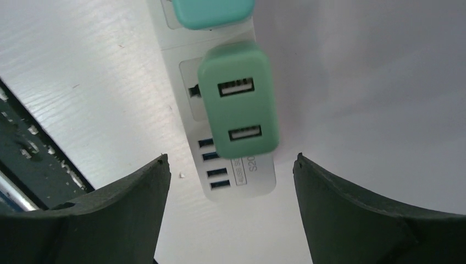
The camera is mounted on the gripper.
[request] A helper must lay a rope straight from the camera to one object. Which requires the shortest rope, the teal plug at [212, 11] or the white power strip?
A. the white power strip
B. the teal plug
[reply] B
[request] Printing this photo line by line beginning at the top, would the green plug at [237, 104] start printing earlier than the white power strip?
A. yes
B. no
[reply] A
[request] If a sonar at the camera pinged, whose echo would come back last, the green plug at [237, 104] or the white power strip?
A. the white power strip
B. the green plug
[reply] A
